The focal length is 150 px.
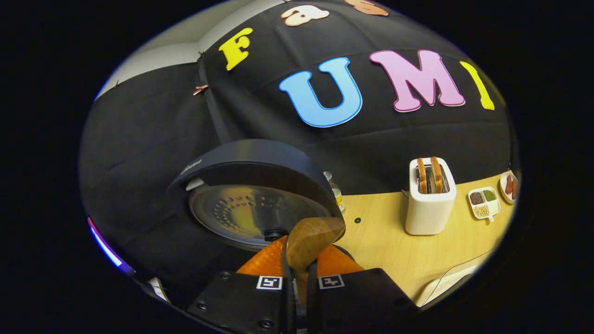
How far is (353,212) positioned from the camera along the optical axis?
553 millimetres

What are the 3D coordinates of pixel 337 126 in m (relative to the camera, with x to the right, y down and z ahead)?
(0.160, -0.202, 0.564)

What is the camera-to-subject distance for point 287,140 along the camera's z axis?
651 millimetres

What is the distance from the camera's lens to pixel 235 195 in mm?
147

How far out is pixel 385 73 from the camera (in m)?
0.354

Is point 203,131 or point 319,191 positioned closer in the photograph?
point 319,191

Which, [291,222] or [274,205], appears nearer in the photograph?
[274,205]

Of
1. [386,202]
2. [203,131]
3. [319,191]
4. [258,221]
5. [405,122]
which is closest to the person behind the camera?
[319,191]

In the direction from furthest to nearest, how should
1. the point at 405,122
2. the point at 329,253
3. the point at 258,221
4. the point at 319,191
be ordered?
the point at 405,122 → the point at 258,221 → the point at 319,191 → the point at 329,253

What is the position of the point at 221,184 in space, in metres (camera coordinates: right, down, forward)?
(-0.063, 0.013, 0.112)

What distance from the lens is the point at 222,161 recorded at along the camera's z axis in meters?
0.102

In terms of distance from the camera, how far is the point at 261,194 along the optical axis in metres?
0.143

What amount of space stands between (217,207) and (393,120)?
0.594 meters

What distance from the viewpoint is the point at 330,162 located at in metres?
0.640

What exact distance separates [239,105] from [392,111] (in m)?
0.703

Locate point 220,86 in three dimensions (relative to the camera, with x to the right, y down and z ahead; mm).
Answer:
(-445, -553, 649)

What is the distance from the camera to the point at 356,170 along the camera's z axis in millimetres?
635

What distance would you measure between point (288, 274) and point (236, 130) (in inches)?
32.60

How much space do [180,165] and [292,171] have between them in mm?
870

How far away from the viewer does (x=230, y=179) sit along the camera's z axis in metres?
0.109

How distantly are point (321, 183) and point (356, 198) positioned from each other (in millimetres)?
558

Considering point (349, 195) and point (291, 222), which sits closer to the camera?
point (291, 222)

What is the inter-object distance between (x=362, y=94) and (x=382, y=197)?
46.0 cm
